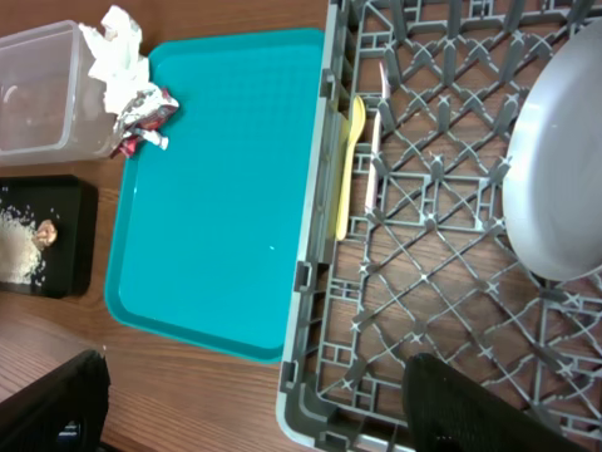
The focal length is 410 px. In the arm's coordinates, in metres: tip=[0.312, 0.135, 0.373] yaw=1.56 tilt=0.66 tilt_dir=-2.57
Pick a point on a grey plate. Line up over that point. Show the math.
Grey plate: pixel (585, 151)
Spot straight below the gripper: (392, 292)
Error right in the picture: about 0.150 m
Error up in the picture: about 0.114 m
Picture right, in the arm's axes = (cos(yaw), sin(yaw)) = (cos(1.56), sin(1.56)) = (0.011, 1.000)
Picture up, in the arm's axes = (-sin(yaw), cos(yaw)) = (-1.000, 0.011)
Move = error right * picture right + error up * picture up = 0.150 * (0.011, 1.000) + 0.114 * (-1.000, 0.011) = (-0.112, 0.151) m
Goal = tip + move = (0.312, 0.135) + (-0.112, 0.151) = (0.200, 0.286) m
Distance to move = sqrt((-0.112)^2 + 0.151^2) = 0.188 m
Lined up before the move (within 0.02 m)? 0.188 >= 0.02, so no
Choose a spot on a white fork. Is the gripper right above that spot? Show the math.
White fork: pixel (378, 126)
Spot straight below the gripper: (392, 292)
Error right in the picture: about -0.007 m
Error up in the picture: about 0.174 m
Picture right, in the arm's axes = (cos(yaw), sin(yaw)) = (cos(1.56), sin(1.56)) = (0.011, 1.000)
Picture up, in the arm's axes = (-sin(yaw), cos(yaw)) = (-1.000, 0.011)
Move = error right * picture right + error up * picture up = -0.007 * (0.011, 1.000) + 0.174 * (-1.000, 0.011) = (-0.174, -0.005) m
Goal = tip + move = (0.312, 0.135) + (-0.174, -0.005) = (0.138, 0.130) m
Distance to move = sqrt((-0.174)^2 + (-0.005)^2) = 0.174 m
Lined up (within 0.02 m)? 0.174 >= 0.02, so no
